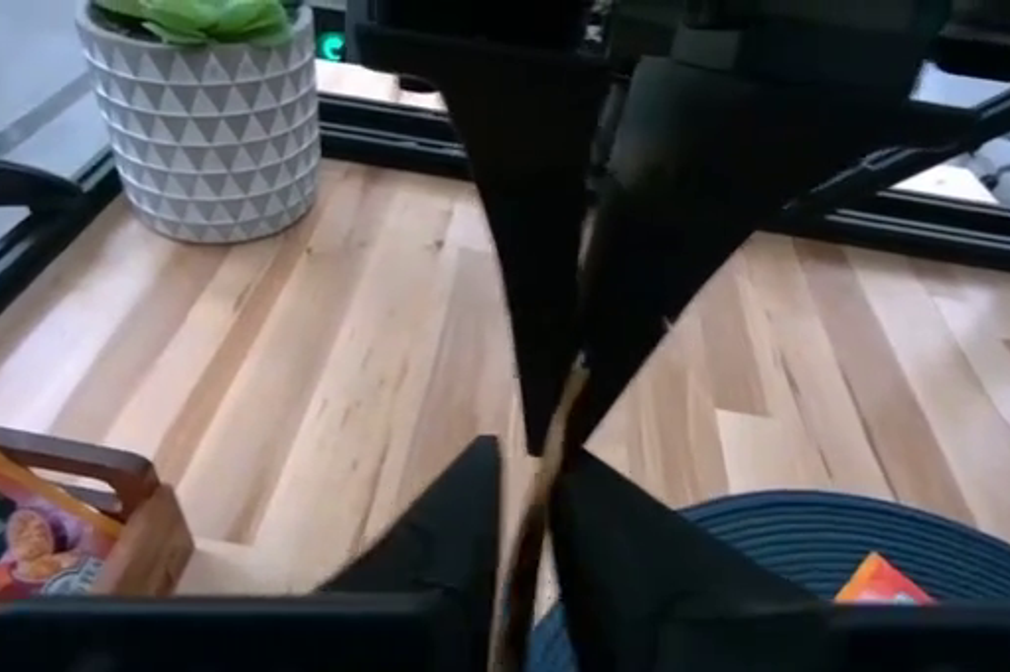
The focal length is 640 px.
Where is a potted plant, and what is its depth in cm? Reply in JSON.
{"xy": [202, 62], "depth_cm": 33.6}
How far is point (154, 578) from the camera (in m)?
0.242
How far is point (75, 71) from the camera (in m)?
2.405
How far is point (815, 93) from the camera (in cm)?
7.1
